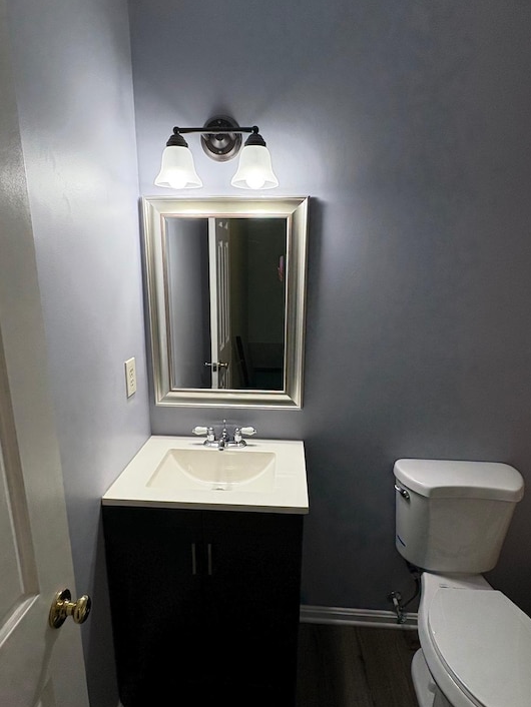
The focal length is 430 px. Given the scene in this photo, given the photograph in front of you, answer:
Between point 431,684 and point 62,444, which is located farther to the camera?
point 431,684

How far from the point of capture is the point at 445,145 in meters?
1.45

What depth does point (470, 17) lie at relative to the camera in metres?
1.37

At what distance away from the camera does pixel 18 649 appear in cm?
62

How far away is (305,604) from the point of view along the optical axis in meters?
1.83

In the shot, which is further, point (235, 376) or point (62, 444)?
point (235, 376)

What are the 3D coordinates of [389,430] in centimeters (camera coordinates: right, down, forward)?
(48, 30, 165)

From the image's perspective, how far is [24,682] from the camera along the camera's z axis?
2.07 feet

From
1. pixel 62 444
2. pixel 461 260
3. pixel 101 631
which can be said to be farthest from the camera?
pixel 461 260

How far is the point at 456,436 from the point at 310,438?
56 cm

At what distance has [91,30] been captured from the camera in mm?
1167

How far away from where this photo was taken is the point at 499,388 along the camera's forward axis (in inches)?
62.2

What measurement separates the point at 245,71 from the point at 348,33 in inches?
13.5

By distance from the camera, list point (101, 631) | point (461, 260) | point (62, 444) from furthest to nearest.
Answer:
point (461, 260), point (101, 631), point (62, 444)

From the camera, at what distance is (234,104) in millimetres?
1465

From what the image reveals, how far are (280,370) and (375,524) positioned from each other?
75cm

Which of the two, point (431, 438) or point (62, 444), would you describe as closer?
point (62, 444)

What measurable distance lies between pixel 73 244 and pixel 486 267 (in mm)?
1320

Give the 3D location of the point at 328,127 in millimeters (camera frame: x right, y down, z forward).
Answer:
(210, -753, 1461)

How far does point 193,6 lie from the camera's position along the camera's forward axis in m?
1.42

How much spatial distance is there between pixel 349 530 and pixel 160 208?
4.78 ft

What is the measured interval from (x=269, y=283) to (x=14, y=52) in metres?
0.95

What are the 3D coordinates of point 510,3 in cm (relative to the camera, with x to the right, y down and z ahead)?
(75, -107, 136)
